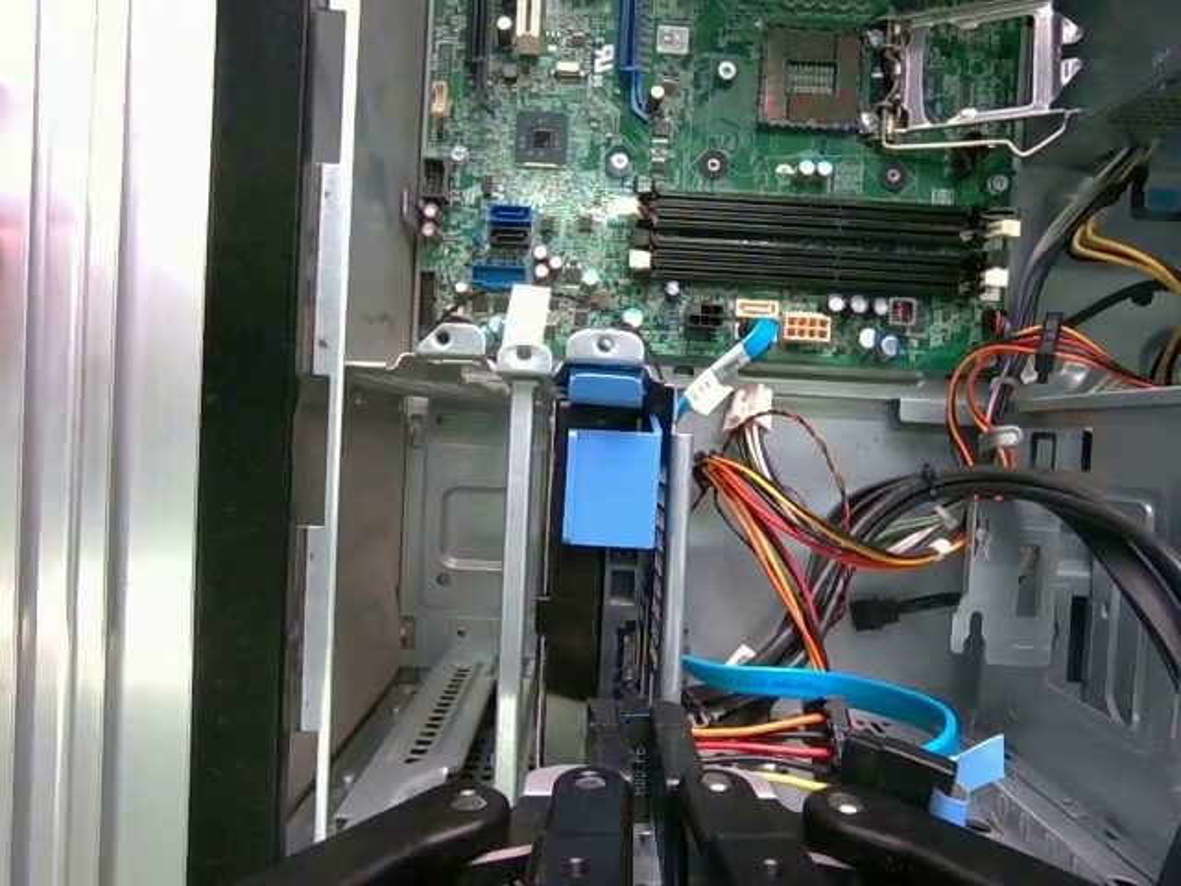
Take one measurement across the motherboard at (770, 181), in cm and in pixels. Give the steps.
Real size ≈ 24.4 cm
Endpoints: (423, 168), (1007, 190)
Apparent size = √((1007 − 423)² + (190 − 168)²) = 584 px
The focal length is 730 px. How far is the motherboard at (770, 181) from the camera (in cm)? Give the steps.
Depth = focal length × real size / apparent size = 730 × 24.4 / 584 = 30.5 cm
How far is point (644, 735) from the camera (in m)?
0.152
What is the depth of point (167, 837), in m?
0.329
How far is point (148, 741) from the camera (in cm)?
32.7
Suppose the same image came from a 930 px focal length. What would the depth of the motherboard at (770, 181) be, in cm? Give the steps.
Depth = focal length × real size / apparent size = 930 × 24.4 / 584 = 38.9 cm
